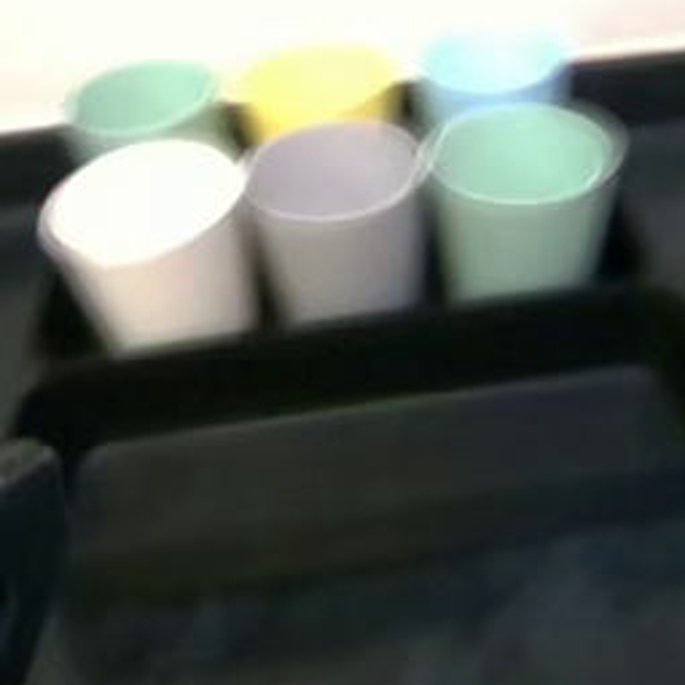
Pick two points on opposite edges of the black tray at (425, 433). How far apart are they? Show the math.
True size: about 9.1 cm
Endpoints: (364, 326), (398, 560)
Size in pixels = sqrt((398 - 364)^2 + (560 - 326)^2) = 236 px
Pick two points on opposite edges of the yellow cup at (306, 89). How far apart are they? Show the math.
True size: about 7.8 cm
Endpoints: (240, 101), (399, 73)
Size in pixels = sqrt((399 - 240)^2 + (101 - 73)^2) = 161 px
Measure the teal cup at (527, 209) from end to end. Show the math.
True size: about 8.0 cm
Endpoints: (527, 106), (527, 291)
Size in pixels = 291 - 106 = 185 px
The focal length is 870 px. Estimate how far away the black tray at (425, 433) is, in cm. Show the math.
Distance from the camera = focal length * true size / size in pixels = 870 * 9.1 / 236 = 33.5 cm
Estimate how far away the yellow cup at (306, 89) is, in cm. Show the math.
Distance from the camera = focal length * true size / size in pixels = 870 * 7.8 / 161 = 42.1 cm
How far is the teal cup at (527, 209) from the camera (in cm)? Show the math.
Distance from the camera = focal length * true size / size in pixels = 870 * 8.0 / 185 = 37.6 cm
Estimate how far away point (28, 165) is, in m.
0.475
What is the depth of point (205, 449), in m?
0.351
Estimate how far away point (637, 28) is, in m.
0.494
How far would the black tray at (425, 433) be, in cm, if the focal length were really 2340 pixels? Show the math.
Distance from the camera = focal length * true size / size in pixels = 2340 * 9.1 / 236 = 90.2 cm
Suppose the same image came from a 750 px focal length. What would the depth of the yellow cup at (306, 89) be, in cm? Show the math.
Distance from the camera = focal length * true size / size in pixels = 750 * 7.8 / 161 = 36.3 cm
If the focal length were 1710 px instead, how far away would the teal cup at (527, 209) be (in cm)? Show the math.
Distance from the camera = focal length * true size / size in pixels = 1710 * 8.0 / 185 = 73.9 cm
